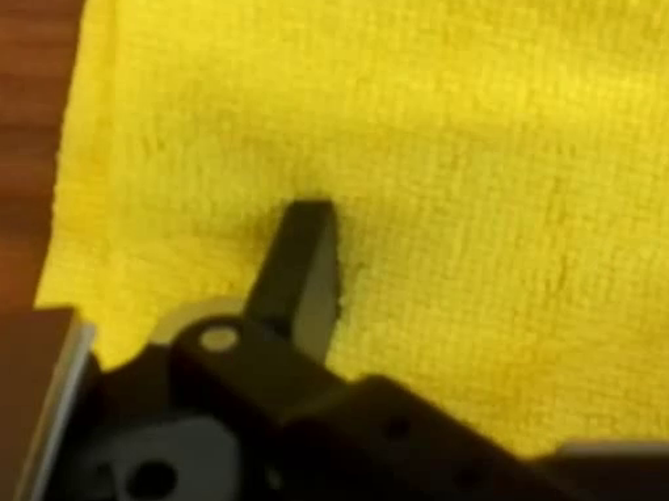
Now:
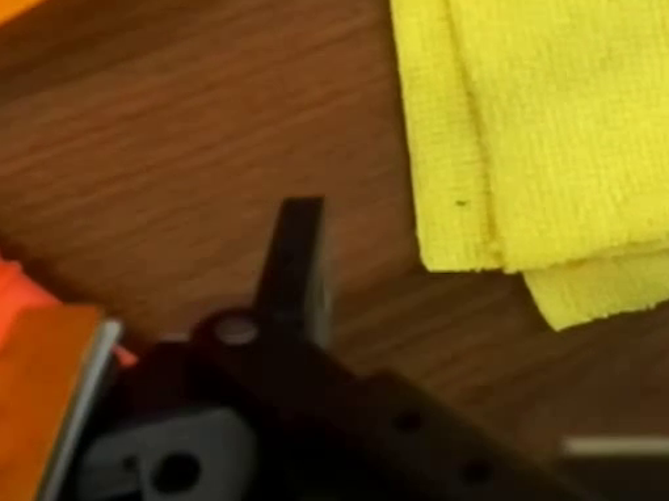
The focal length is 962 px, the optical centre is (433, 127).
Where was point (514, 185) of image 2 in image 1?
out of view
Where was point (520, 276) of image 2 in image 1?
out of view
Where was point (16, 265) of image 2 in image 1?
out of view
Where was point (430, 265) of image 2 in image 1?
out of view
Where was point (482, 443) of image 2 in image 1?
on the gripper
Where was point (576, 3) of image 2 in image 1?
out of view
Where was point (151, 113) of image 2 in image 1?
out of view
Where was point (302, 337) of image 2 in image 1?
on the gripper
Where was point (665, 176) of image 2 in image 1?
out of view
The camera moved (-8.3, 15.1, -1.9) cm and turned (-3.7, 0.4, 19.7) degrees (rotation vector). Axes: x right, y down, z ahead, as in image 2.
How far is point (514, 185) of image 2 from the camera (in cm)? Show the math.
In image 1: out of view, so can't triangulate
Depth ≈ 19.6 cm
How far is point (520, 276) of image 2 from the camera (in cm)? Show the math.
In image 1: out of view, so can't triangulate
Depth ≈ 21.0 cm
